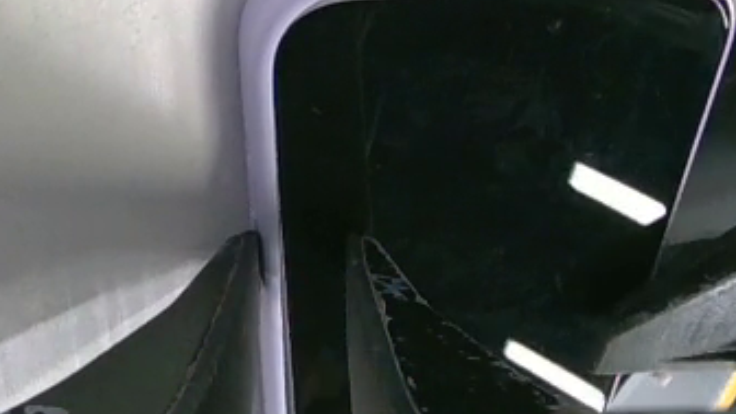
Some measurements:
Q: Distance from the jaw tips to the lavender phone case near (261, 53) along the approach axis?
A: 0.5cm.
Q: Follow the gripper's pointing line: does it get within 2.9cm of the lavender phone case near (261, 53)? Reply YES or NO.
A: NO.
